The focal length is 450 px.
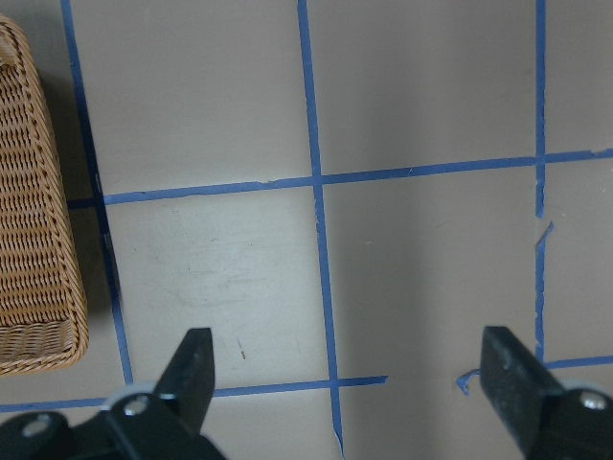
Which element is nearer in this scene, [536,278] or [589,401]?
[589,401]

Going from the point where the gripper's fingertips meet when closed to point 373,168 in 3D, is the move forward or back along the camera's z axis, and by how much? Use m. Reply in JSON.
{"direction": "forward", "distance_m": 0.323}

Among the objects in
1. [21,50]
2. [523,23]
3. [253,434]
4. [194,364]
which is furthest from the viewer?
[253,434]

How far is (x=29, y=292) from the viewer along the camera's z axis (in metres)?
0.492

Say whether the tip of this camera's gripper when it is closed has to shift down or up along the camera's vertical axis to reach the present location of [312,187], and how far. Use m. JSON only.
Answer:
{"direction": "up", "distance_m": 0.083}

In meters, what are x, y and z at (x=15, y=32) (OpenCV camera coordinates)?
(-0.266, -0.175, 0.397)

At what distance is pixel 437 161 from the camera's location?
48.0 centimetres

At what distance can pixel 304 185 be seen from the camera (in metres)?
0.485

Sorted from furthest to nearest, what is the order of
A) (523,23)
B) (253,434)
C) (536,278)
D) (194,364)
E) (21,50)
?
(253,434), (536,278), (523,23), (21,50), (194,364)

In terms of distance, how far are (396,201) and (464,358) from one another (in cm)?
20.3

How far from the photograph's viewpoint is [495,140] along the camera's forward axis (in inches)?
18.72

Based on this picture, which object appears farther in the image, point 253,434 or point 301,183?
point 253,434

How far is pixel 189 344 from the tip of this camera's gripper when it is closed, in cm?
5.6

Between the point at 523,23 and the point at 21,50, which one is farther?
the point at 523,23

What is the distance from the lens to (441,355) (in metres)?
0.520

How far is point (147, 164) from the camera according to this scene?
18.98 inches

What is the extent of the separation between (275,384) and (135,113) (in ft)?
1.121

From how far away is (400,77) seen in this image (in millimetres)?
465

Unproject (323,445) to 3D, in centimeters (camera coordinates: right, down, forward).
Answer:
(1.1, 26.2, 54.2)

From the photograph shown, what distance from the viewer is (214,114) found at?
472 mm

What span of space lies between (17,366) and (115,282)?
122 mm

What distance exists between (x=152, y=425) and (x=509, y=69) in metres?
0.484

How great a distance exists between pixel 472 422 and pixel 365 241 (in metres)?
0.258

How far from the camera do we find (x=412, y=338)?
517mm

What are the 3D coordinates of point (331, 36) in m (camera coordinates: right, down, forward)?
(0.018, -0.196, 0.458)

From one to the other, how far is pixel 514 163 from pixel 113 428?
478mm

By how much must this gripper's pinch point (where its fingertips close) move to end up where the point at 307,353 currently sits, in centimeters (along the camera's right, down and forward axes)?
(-1.9, 10.6, 36.1)
